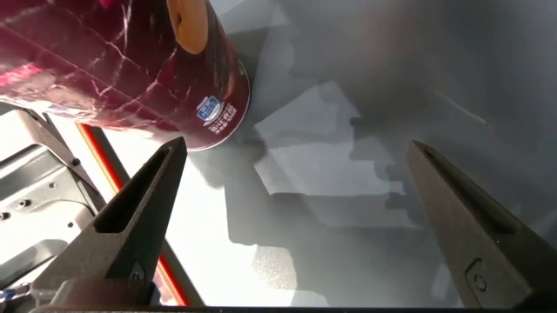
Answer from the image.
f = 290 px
- Tell me if pixel x=166, y=269 is farther away than pixel x=482, y=247.
- Yes.
- Let me know the depth of pixel x=543, y=295. Answer in a sentence.
- The distance between the lens and pixel x=543, y=295 is 6.1 cm.
- From where this photo was taken, how far away is pixel x=421, y=247? Answer in a sentence.
- In this image, the depth of pixel x=421, y=247 is roughly 16.6 cm.
- what is distance between pixel x=120, y=59 and pixel x=543, y=295
Answer in a sentence.
- Going straight from pixel x=120, y=59 to pixel x=543, y=295 covers 11.2 cm.
